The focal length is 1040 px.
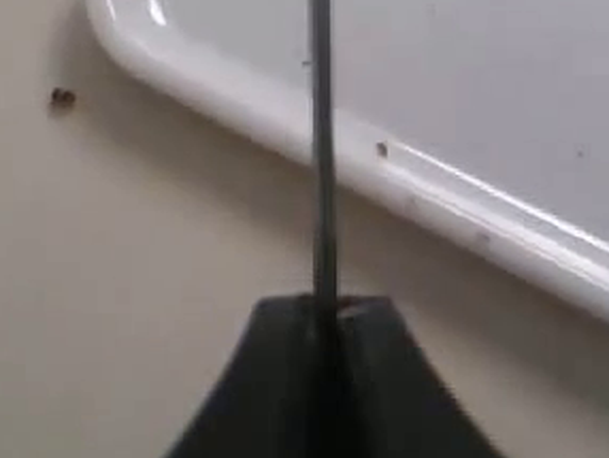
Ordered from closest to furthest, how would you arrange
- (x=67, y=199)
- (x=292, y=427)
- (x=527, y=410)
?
(x=292, y=427) → (x=527, y=410) → (x=67, y=199)

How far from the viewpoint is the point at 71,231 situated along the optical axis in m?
0.239

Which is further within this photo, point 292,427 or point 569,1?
point 569,1

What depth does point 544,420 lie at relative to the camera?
22.0 cm

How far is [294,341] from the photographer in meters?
0.104

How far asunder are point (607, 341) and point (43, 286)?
4.80 inches

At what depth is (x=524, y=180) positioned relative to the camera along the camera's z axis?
0.235 m

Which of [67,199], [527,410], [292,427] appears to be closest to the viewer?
[292,427]

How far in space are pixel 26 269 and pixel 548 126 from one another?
0.122 m

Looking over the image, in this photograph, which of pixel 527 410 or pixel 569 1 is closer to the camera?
pixel 527 410

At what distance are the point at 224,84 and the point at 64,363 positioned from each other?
0.071 metres

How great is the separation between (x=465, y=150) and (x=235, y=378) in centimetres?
15.0

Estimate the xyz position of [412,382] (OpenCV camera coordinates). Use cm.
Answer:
(1.0, 1.4, 9.7)

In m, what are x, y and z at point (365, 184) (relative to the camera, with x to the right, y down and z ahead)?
(0.013, -0.010, 0.231)

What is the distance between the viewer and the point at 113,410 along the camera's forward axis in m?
0.225

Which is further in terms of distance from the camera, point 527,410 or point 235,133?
point 235,133

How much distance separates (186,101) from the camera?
242 mm

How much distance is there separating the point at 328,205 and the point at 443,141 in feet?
0.101

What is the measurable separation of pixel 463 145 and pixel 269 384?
0.151m

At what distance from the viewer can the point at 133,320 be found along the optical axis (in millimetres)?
231

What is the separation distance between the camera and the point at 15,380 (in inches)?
8.97

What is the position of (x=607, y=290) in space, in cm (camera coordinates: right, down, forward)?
(6.2, 1.2, 21.9)

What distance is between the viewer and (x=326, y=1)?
252 mm
